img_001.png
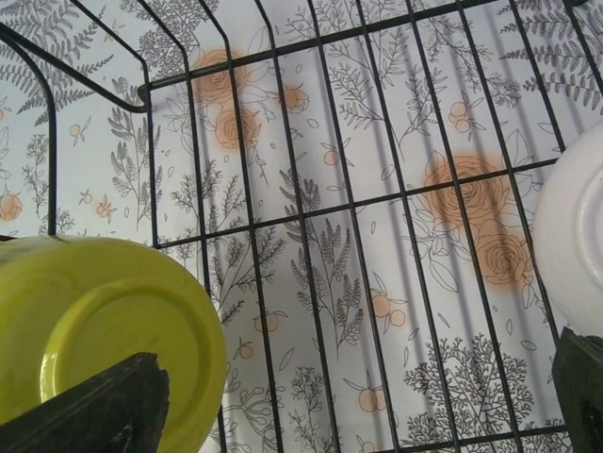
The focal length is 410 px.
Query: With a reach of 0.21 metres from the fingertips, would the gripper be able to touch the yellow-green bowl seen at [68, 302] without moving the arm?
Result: Yes.
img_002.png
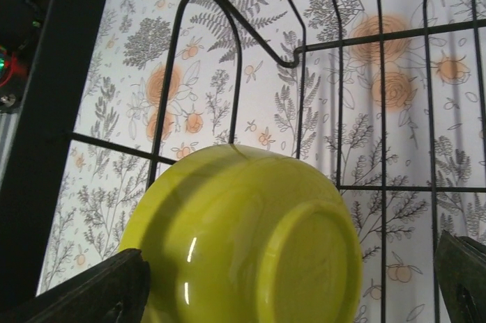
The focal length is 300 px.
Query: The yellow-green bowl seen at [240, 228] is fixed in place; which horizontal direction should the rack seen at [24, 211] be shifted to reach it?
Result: Right.
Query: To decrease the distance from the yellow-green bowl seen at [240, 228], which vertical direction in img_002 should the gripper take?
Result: Up.
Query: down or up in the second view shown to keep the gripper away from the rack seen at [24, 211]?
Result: Down.
